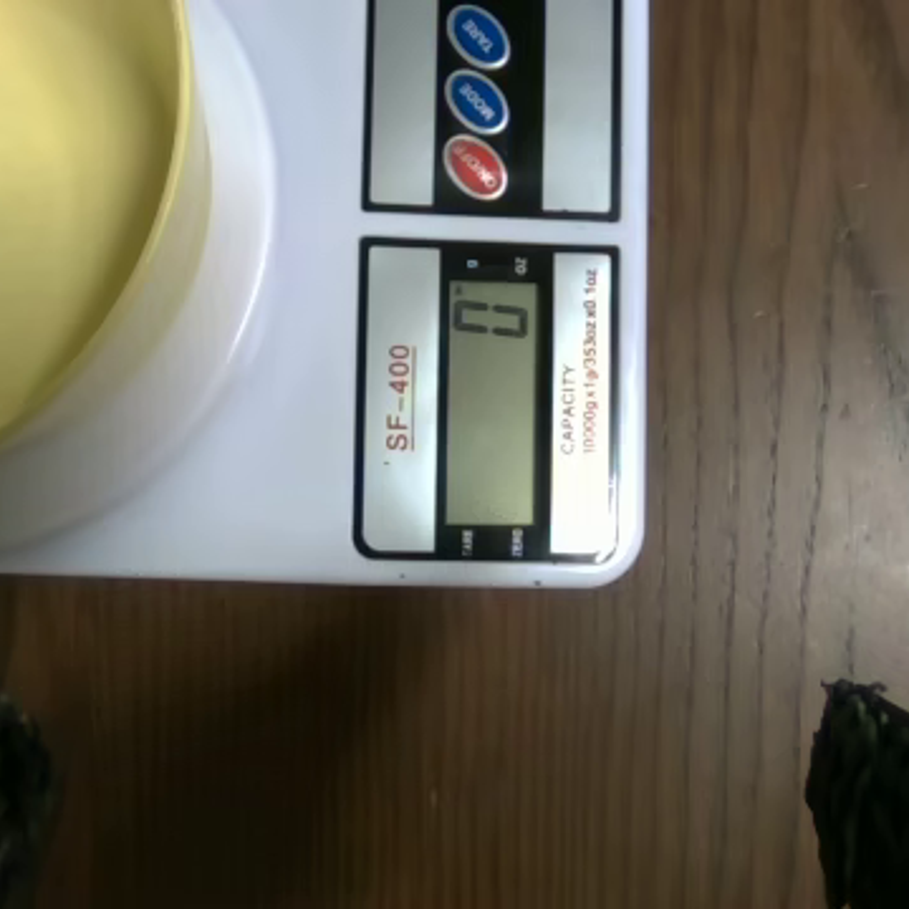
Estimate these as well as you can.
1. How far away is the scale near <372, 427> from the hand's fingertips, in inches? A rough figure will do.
The gap is 3 in.
